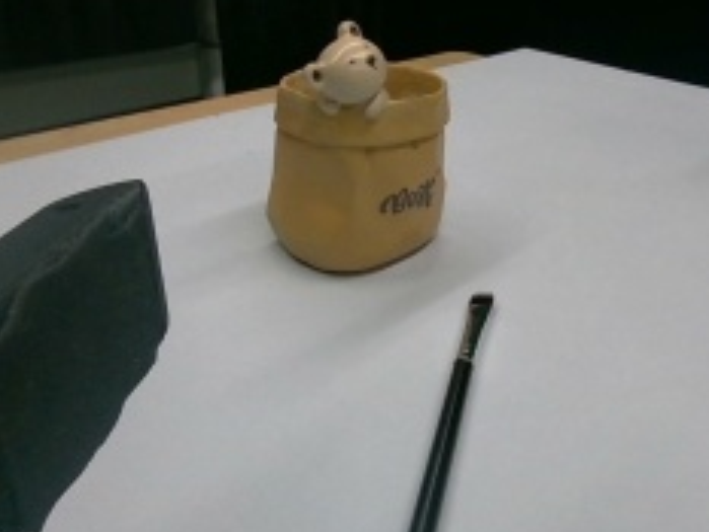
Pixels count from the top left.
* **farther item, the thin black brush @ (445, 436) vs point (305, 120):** point (305, 120)
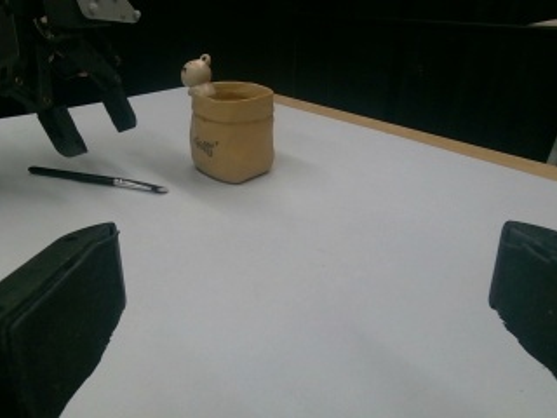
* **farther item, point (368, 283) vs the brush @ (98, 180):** the brush @ (98, 180)
